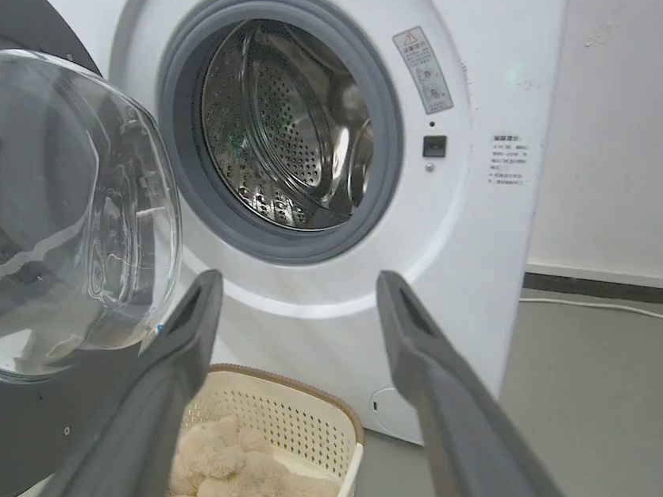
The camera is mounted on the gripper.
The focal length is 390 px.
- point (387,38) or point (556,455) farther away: point (556,455)
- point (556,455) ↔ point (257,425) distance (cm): 47.3
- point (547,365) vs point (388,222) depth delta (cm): 31.6
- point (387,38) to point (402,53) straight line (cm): 2.1
